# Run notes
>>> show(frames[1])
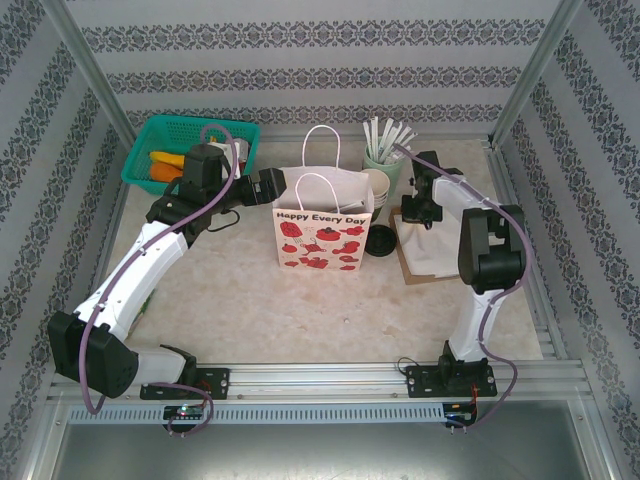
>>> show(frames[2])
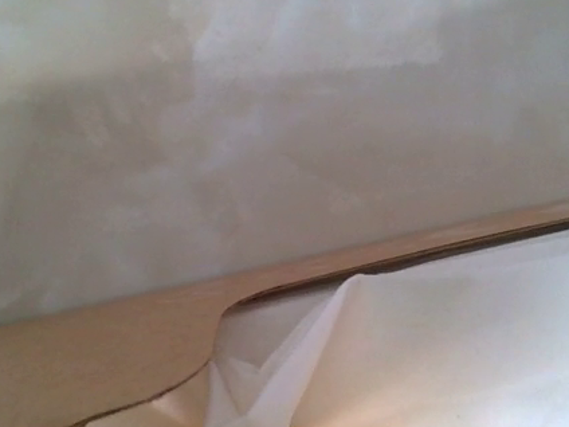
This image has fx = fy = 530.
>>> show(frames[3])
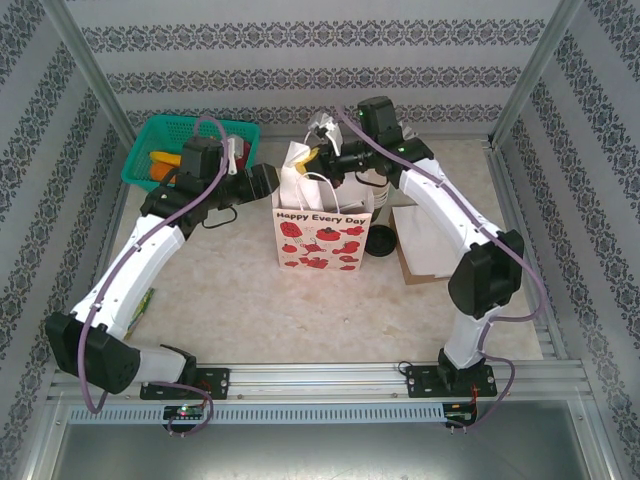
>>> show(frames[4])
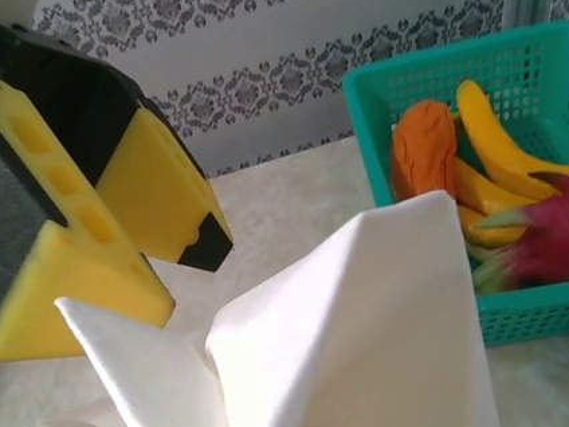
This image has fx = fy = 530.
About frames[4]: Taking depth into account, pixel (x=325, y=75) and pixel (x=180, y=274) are 12.7in apart.
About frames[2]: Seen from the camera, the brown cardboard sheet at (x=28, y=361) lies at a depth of 3.1in.
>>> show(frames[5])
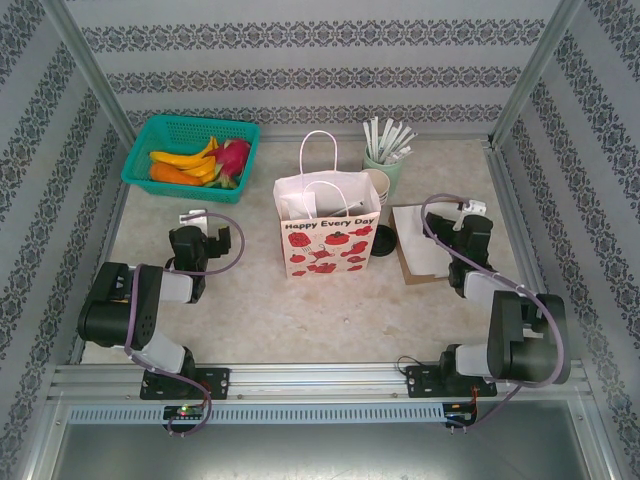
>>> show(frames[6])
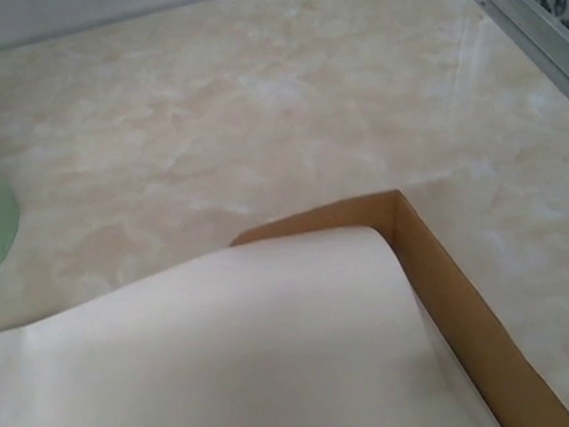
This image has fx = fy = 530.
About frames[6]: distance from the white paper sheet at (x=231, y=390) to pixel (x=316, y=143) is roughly 6.2in
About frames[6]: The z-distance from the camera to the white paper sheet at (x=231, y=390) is 6.5in.
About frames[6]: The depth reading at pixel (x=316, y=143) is 11.3in.
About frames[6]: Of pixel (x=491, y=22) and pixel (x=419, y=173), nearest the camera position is pixel (x=419, y=173).
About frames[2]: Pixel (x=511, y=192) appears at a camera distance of 4.4in.
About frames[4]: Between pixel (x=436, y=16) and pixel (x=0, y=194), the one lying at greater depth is pixel (x=436, y=16).
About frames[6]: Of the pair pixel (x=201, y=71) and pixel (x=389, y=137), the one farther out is pixel (x=201, y=71).
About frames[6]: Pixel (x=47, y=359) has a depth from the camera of 6.4in.
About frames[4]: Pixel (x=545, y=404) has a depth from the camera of 15.4in.
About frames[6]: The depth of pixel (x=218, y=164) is 11.2in.
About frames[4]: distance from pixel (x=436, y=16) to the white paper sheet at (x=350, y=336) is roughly 26.7in
